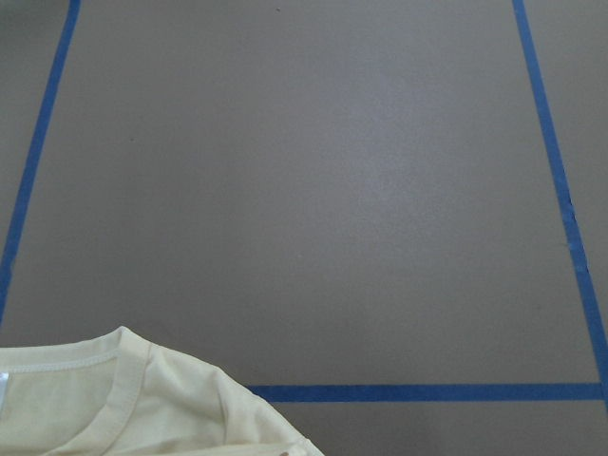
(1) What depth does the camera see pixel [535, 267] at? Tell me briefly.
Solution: 30.0 centimeters, roughly.
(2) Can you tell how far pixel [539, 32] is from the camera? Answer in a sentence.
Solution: It's about 37.9 centimeters away.
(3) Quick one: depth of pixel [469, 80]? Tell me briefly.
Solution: Around 36.1 centimeters.
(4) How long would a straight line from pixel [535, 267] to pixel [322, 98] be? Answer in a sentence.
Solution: The distance is about 20.3 centimeters.
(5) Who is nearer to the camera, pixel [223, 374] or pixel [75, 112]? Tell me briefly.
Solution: pixel [223, 374]
